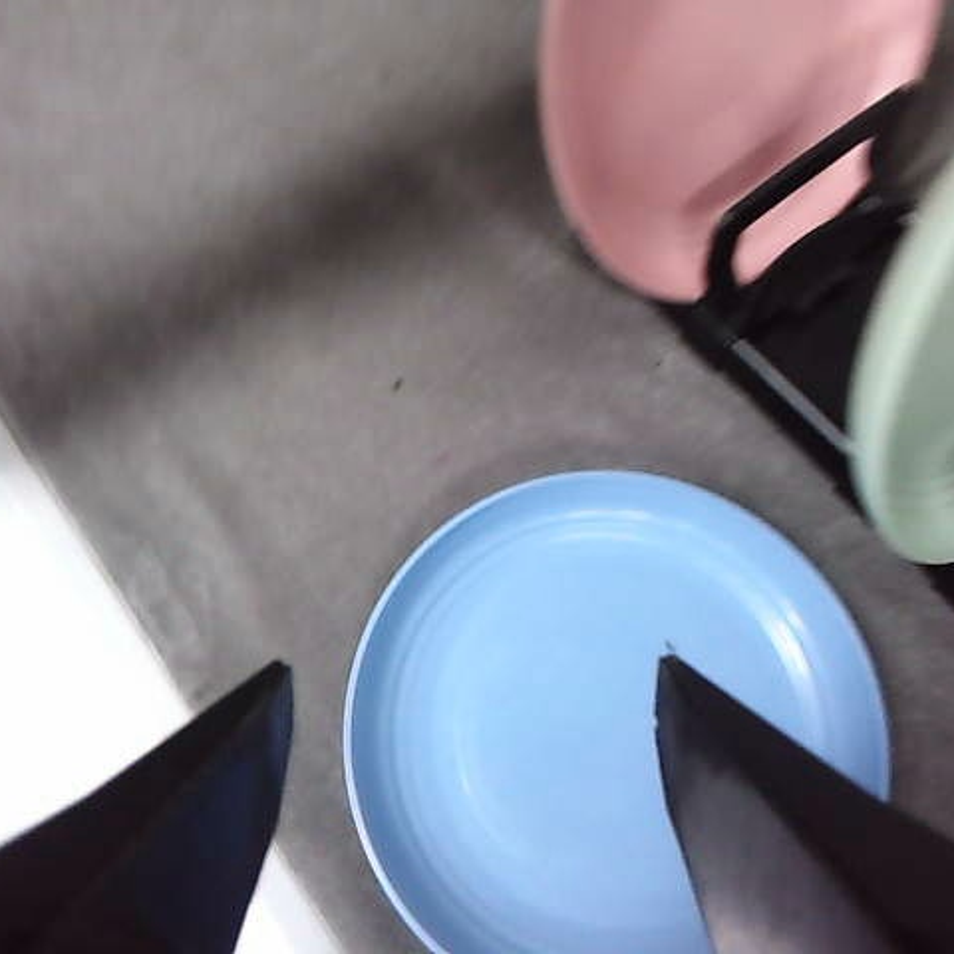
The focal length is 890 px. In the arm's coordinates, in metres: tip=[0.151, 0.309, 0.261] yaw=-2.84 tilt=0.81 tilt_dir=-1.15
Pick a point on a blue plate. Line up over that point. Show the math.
Blue plate: at (503, 780)
Where the gripper would land: (541, 814)
Gap right in the picture: about -0.014 m
Gap up in the picture: about 0.012 m
Picture right, in the arm's axes = (cos(yaw), sin(yaw)) = (cos(-2.84), sin(-2.84)) = (-0.955, -0.297)
Picture up, in the arm's axes = (-sin(yaw), cos(yaw)) = (0.297, -0.955)
Move = gap right * picture right + gap up * picture up = -0.014 * (-0.955, -0.297) + 0.012 * (0.297, -0.955) = (0.017, -0.007) m
Goal = tip + move = (0.151, 0.309) + (0.017, -0.007) = (0.168, 0.302) m
Length of the move = sqrt(0.017^2 + (-0.007)^2) = 0.018 m
Lined up already (within 0.02 m)? 0.018 < 0.02, so yes
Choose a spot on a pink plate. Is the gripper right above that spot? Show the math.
Pink plate: at (676, 100)
Where the gripper would land: (541, 814)
Gap right in the picture: about 0.066 m
Gap up in the picture: about 0.280 m
Picture right, in the arm's axes = (cos(yaw), sin(yaw)) = (cos(-2.84), sin(-2.84)) = (-0.955, -0.297)
Picture up, in the arm's axes = (-sin(yaw), cos(yaw)) = (0.297, -0.955)
Move = gap right * picture right + gap up * picture up = 0.066 * (-0.955, -0.297) + 0.280 * (0.297, -0.955) = (0.020, -0.287) m
Goal = tip + move = (0.151, 0.309) + (0.020, -0.287) = (0.171, 0.022) m
Length of the move = sqrt(0.020^2 + (-0.287)^2) = 0.288 m
Lined up (within 0.02 m)? 0.288 >= 0.02, so no
